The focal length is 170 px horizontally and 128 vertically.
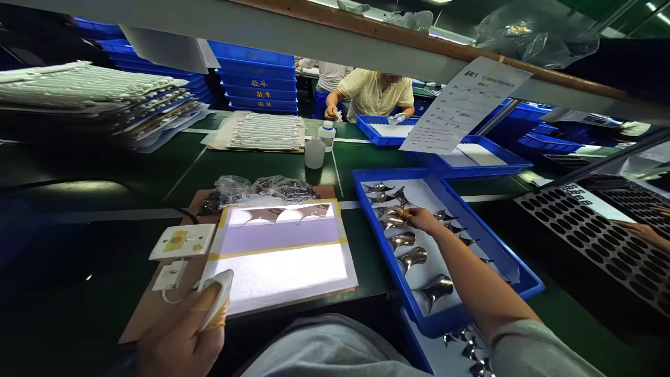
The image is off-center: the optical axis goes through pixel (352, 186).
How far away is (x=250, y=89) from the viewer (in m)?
0.891

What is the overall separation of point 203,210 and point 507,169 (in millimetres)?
1249

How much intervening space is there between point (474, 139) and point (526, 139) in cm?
47.6

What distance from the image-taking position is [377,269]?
17.35 inches

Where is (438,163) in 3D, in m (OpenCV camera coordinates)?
(0.356, -0.128, 0.695)

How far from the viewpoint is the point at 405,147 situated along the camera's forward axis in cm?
37.8

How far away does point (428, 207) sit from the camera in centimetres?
62.1

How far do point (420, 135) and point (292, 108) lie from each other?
97.0 cm

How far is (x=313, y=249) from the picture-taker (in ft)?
1.337

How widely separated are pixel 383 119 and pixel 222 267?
1.279 m

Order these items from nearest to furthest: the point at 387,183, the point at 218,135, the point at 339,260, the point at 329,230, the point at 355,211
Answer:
the point at 339,260 → the point at 329,230 → the point at 355,211 → the point at 387,183 → the point at 218,135

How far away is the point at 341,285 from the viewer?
1.194 ft

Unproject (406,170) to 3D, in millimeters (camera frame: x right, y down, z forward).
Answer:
(221, -93, 695)

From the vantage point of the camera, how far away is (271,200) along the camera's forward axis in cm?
45.6

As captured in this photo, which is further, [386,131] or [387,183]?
[386,131]

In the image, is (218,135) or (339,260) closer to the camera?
(339,260)

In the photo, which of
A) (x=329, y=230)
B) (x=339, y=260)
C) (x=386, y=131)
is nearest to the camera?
(x=339, y=260)

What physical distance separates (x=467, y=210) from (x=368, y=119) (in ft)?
3.015

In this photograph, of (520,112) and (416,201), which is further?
(520,112)

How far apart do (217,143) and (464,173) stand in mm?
1068

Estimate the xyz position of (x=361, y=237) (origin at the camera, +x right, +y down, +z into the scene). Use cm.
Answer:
(2.7, 21.3, 52.9)

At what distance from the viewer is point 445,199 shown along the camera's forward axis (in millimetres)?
646

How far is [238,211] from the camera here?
17.27 inches
